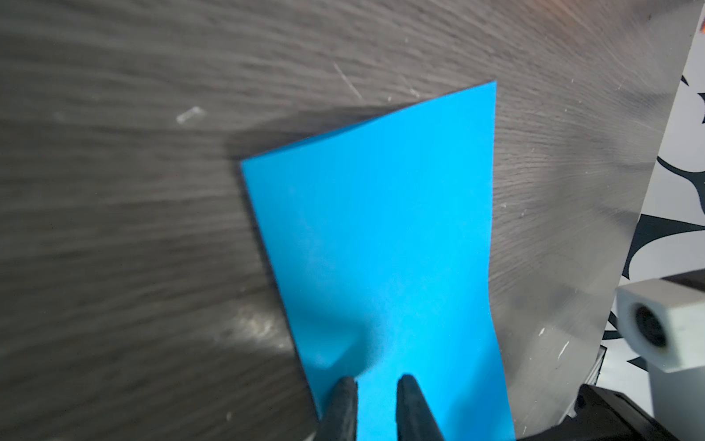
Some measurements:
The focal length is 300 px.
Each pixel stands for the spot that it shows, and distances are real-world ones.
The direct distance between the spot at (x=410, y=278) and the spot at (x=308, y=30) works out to 8 cm.
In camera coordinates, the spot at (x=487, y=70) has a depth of 10 cm.
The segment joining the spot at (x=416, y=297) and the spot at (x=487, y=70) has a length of 8 cm.
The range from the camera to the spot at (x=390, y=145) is 8 cm.
